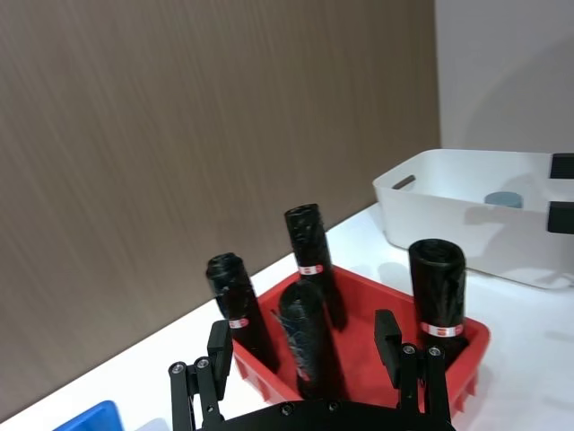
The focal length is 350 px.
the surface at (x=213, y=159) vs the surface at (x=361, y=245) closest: surface at (x=213, y=159)
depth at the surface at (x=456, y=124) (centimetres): 83
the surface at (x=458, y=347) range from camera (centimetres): 31
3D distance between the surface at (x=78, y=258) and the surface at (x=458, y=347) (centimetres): 46
